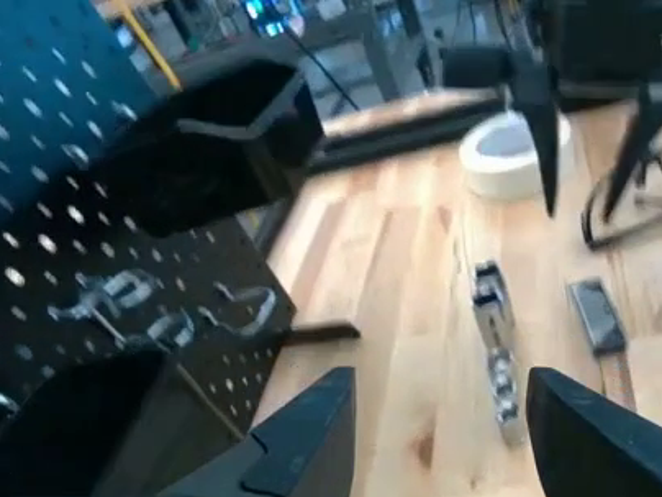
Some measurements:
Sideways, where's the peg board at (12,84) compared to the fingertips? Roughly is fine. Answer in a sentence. Relative to the jaws, the side-to-side position of the peg board is 21 cm left.
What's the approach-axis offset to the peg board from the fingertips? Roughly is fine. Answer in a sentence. The fingertips would draw level with the peg board after a forward move of 19 cm.
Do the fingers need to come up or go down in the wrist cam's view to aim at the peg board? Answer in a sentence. To point straight at the peg board, the robot's hand shifts in its camera picture up.
